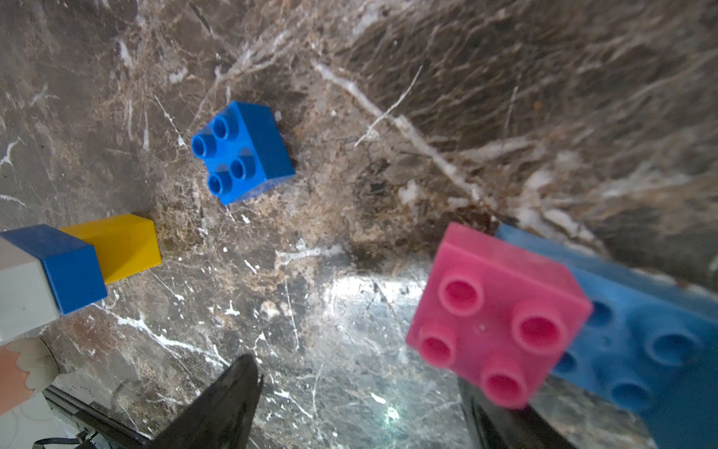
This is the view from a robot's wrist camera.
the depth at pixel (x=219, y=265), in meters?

0.162

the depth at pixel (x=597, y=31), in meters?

0.067

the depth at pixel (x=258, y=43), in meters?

0.110

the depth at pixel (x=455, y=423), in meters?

0.119

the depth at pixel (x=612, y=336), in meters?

0.067

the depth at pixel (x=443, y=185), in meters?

0.093

